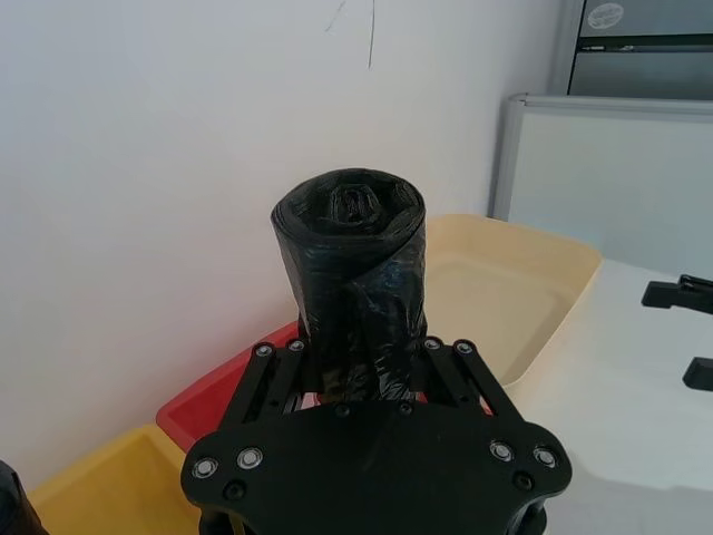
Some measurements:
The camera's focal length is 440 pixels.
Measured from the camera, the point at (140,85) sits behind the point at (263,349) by 8 in.
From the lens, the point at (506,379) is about 19 in away.
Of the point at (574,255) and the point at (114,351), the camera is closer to the point at (114,351).
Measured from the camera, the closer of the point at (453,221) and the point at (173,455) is the point at (173,455).
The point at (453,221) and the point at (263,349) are 23 in apart.
